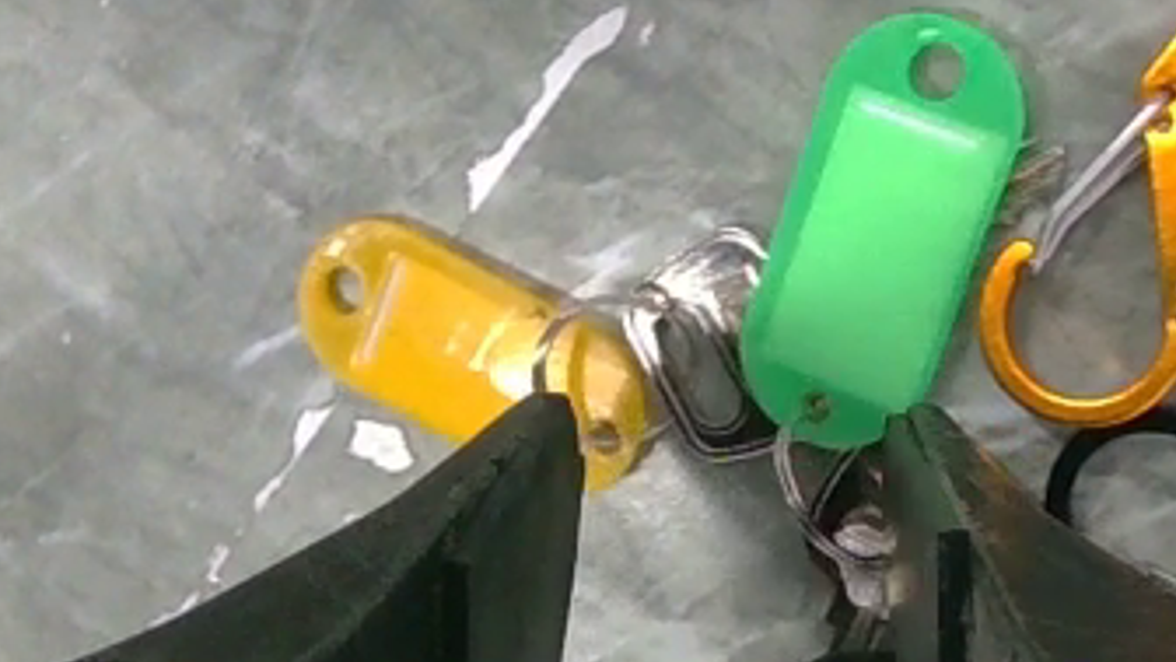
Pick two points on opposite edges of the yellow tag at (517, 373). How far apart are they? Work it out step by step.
Physical span: about 5.0 cm
Edge pixels: (303, 266), (650, 440)
Span in the image = sqrt((650 - 303)^2 + (440 - 266)^2) = 388 px
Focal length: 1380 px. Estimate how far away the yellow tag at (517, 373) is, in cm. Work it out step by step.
Depth = focal length * physical span / span in the image = 1380 * 5.0 / 388 = 17.8 cm
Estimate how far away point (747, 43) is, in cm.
15.6
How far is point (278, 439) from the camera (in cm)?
18.0
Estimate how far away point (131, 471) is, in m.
0.19
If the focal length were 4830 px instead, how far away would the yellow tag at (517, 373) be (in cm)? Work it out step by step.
Depth = focal length * physical span / span in the image = 4830 * 5.0 / 388 = 62.2 cm
